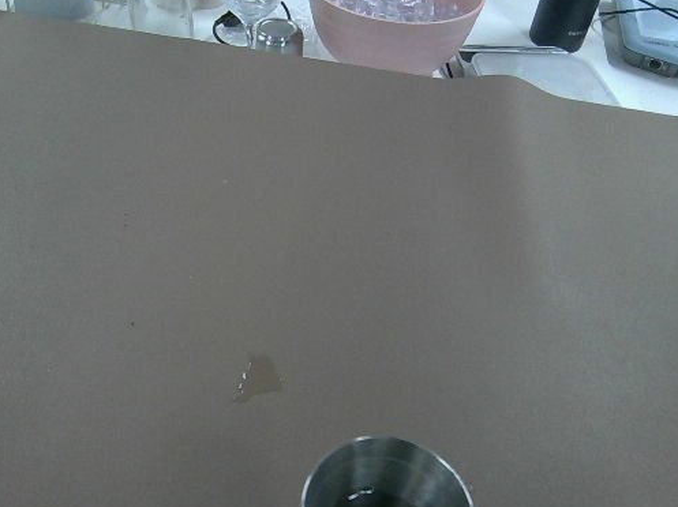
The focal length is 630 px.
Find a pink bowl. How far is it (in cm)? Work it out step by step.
Location: (416, 48)
Edges: (315, 27), (471, 27)
Size in the image = 471 - 315 = 156 px
Physical size ≈ 16.2 cm
Distance from the camera = focal length · physical size / size in the image = 630 · 16.2 / 156 = 65.4 cm
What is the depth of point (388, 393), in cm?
33.5
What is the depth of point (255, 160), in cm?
45.7
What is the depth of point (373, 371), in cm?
34.4
